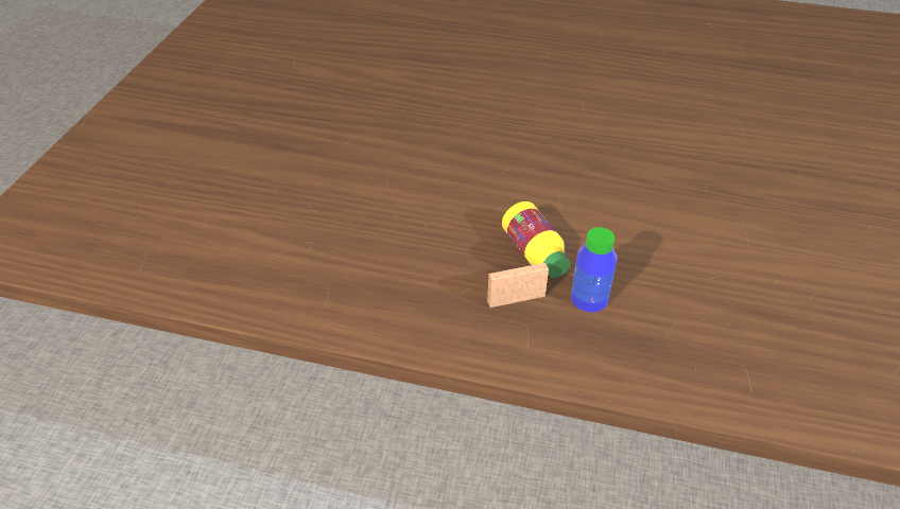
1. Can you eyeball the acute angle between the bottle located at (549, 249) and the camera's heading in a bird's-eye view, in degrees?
25
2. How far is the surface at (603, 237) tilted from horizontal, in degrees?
0
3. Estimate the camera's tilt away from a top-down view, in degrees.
46
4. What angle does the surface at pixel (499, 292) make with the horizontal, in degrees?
90
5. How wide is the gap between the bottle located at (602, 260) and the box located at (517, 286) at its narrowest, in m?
0.03
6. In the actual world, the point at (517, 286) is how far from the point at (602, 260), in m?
0.10
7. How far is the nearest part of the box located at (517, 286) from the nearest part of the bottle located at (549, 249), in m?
0.01
